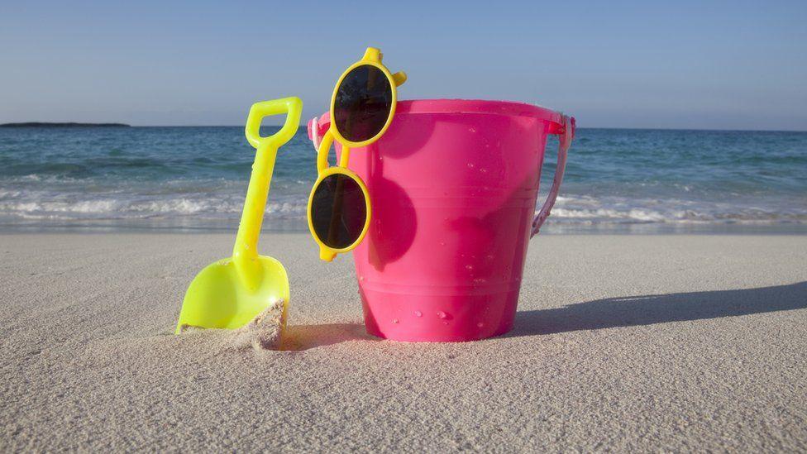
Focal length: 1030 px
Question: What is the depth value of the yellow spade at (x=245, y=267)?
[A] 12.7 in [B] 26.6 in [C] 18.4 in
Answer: B

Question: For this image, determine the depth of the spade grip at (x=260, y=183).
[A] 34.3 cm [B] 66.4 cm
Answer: B

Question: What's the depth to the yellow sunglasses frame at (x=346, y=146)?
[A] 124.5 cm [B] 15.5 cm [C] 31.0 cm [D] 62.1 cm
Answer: D

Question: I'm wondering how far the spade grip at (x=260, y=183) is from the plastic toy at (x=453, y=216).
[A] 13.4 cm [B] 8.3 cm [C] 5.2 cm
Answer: A

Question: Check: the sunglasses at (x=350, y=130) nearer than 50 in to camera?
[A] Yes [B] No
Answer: A

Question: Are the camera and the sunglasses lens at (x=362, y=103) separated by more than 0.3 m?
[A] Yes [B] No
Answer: A

